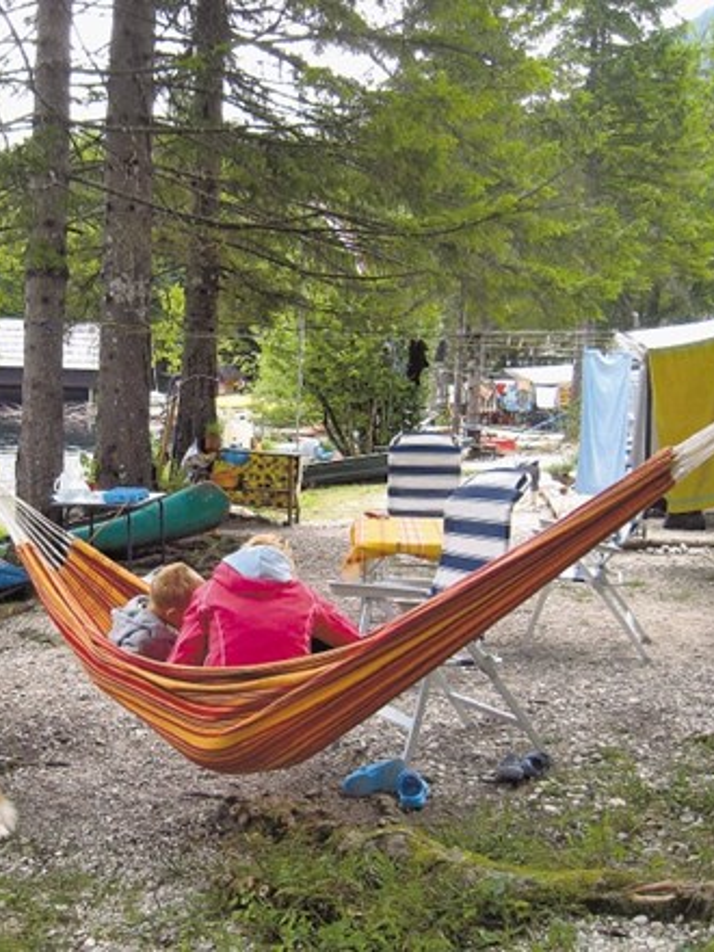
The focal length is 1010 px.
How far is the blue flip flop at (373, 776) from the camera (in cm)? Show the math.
Edge pixels: (341, 782), (401, 776)
Physical size ≈ 17.6 cm
Size in the image = √((401 - 341)² + (782 - 776)²) = 60 px
Distance = focal length × physical size / size in the image = 1010 × 17.6 / 60 = 296.3 cm
